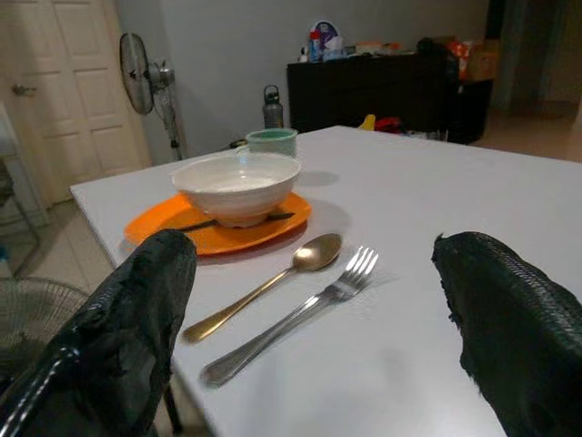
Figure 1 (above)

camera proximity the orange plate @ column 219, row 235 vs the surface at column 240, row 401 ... the surface at column 240, row 401
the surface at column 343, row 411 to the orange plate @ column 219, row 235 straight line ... 26.7 cm
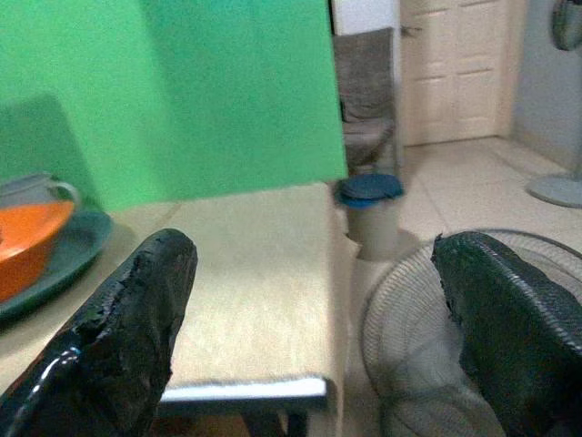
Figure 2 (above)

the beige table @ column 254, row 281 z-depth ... 35.7 cm
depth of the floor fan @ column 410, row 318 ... 75.1 cm
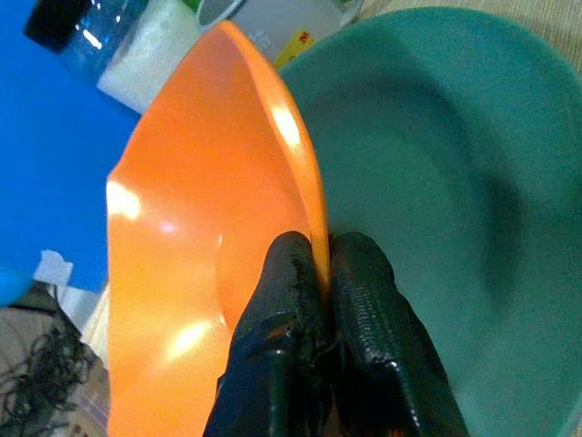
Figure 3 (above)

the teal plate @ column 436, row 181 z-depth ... 14.5 cm
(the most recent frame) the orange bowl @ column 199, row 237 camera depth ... 20.7 cm
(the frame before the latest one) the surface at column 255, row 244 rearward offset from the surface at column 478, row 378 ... 34.3 cm
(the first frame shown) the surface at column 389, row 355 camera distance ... 26.8 cm
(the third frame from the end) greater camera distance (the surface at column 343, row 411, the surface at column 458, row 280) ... the surface at column 343, row 411
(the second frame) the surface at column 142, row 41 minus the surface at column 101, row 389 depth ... 44.7 cm
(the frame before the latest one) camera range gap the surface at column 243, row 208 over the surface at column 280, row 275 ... 16.7 cm
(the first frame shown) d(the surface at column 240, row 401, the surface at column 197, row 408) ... 2.8 cm
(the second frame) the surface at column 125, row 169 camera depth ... 59.0 cm
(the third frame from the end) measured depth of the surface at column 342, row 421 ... 22.5 cm
